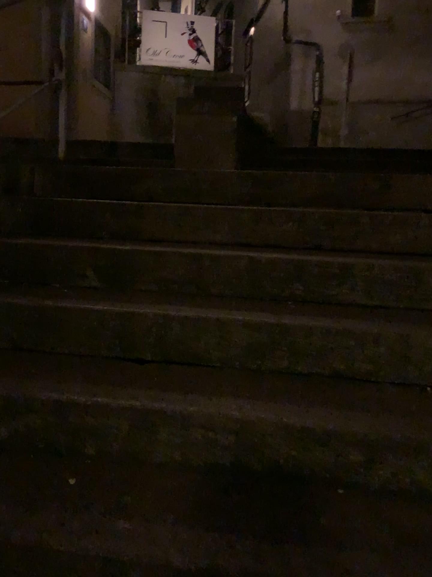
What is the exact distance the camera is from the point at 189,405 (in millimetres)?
1223

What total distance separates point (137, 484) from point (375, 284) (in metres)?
1.06

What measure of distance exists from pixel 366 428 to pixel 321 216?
112cm

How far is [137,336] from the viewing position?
5.01 feet

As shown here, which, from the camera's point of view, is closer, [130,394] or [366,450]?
[366,450]

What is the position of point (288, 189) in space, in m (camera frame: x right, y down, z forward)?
(0.35, -0.44, 2.29)

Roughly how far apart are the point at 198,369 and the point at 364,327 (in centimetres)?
53

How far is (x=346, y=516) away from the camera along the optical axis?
42.0 inches

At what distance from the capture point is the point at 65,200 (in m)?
2.32

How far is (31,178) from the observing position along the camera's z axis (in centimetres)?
254

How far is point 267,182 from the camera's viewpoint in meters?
2.35

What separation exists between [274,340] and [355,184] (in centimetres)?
115

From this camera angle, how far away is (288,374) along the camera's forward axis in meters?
1.45

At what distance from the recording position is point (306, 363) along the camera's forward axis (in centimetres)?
145

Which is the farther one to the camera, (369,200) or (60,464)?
(369,200)

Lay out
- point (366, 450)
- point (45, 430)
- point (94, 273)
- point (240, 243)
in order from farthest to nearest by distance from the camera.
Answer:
point (240, 243) → point (94, 273) → point (45, 430) → point (366, 450)

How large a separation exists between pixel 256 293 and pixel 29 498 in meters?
0.99

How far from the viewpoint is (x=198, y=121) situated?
3.81 meters

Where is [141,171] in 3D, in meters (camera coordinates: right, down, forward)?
(-0.39, -0.59, 2.54)

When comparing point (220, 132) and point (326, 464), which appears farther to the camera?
point (220, 132)

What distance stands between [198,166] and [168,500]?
3080 mm

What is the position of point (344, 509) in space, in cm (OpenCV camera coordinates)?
(29, 52, 109)

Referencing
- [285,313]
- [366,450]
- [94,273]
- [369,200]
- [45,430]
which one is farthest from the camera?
[369,200]
